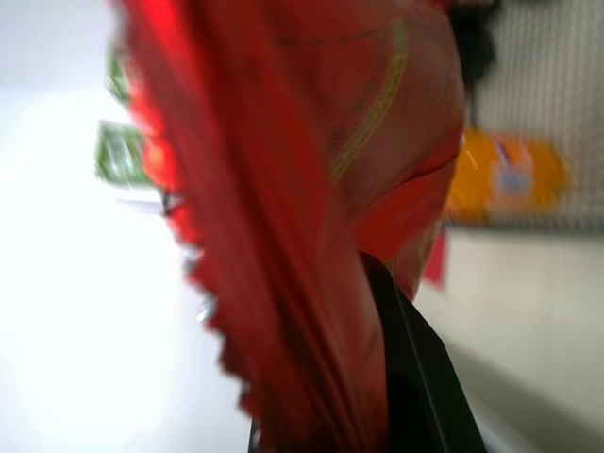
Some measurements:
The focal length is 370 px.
Please tell me the depth of the spot at pixel (510,194) as seen from the camera. Give it in millimetres. Leave out the unit. -> 306
Please tell me the depth of the spot at pixel (426,332) as seen from the camera. Give it in millimetres. Leave out the unit. -> 71
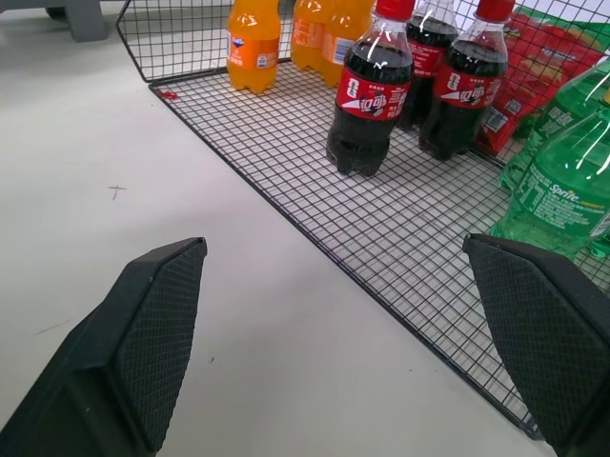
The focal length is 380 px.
Please tell me the depth of the spot at pixel (433,45) as seen from the camera. Give it in millimetres. Leave out the unit. -> 377
Please tell me the depth of the spot at pixel (519,273) as seen from the camera. Give it in millimetres. Leave out the unit. -> 77
